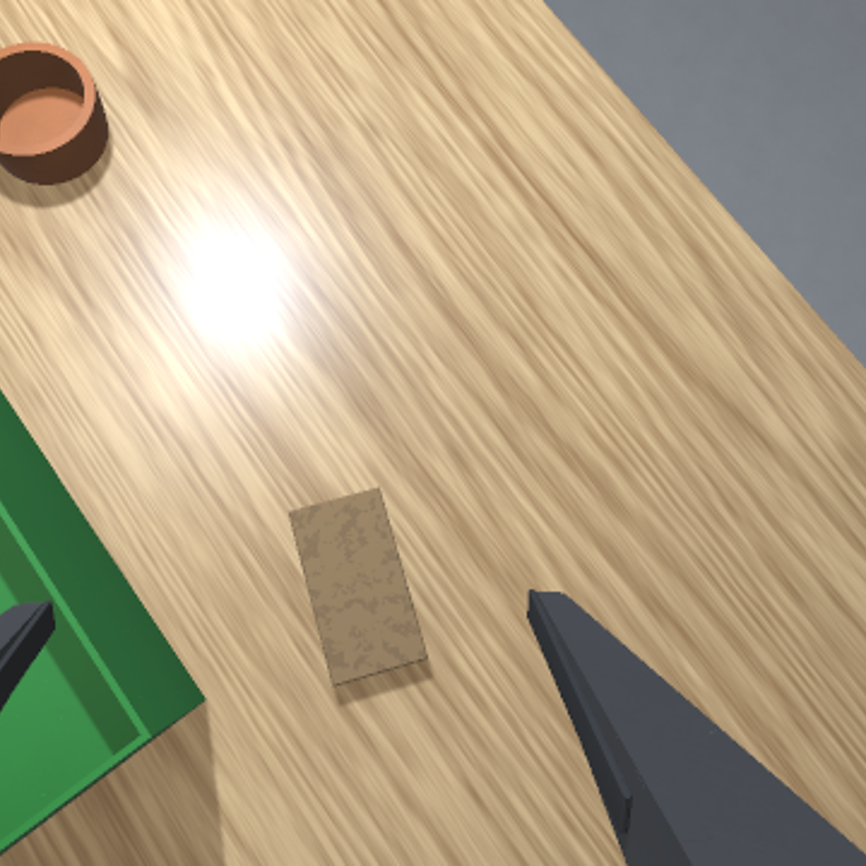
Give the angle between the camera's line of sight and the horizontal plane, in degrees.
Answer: About 75°
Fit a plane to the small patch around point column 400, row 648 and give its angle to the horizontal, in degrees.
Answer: About 0°
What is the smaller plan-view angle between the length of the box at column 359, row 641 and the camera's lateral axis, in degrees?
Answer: About 73°
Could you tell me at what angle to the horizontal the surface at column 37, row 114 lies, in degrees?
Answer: About 0°
